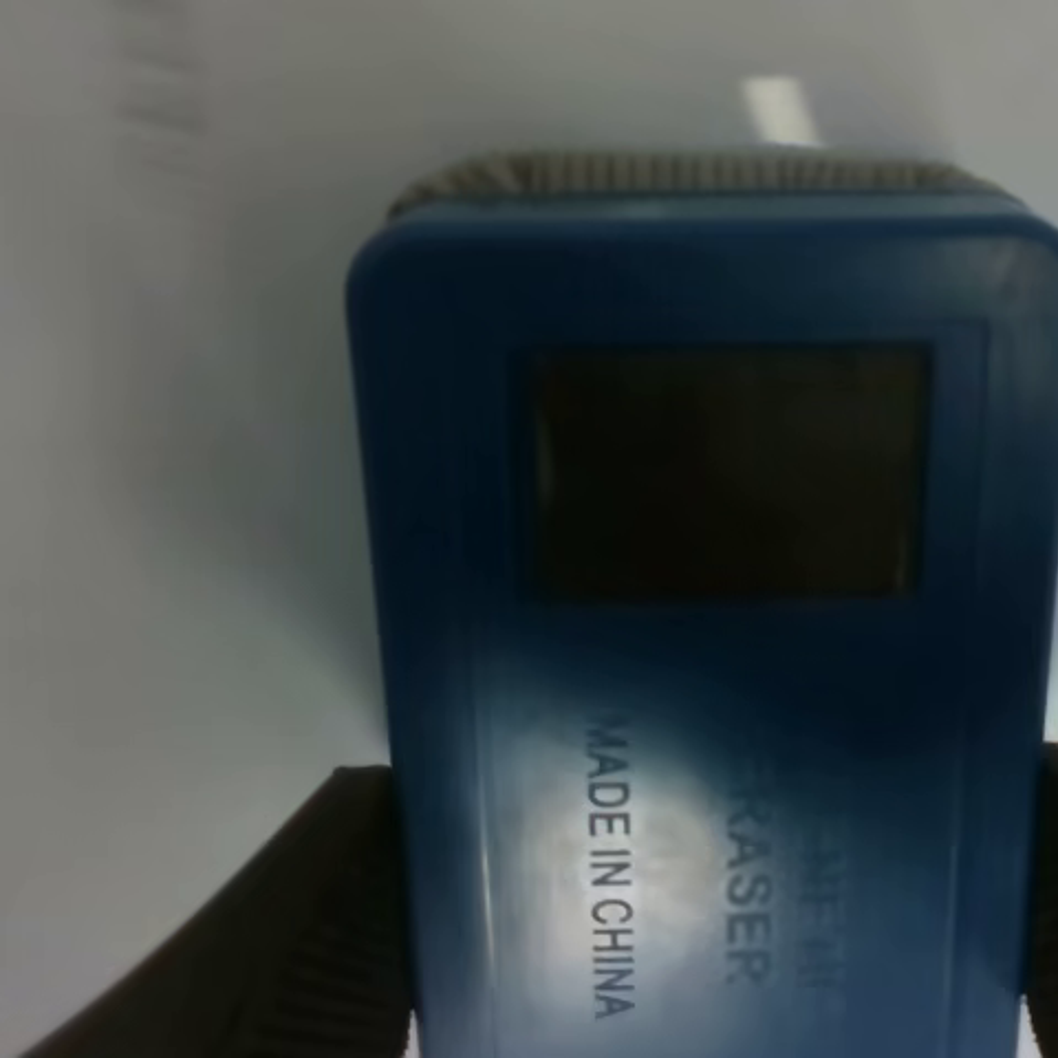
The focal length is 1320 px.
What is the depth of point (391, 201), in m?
0.111
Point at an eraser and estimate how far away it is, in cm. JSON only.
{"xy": [715, 552], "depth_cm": 9.8}
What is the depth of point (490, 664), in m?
0.100
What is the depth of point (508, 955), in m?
0.107
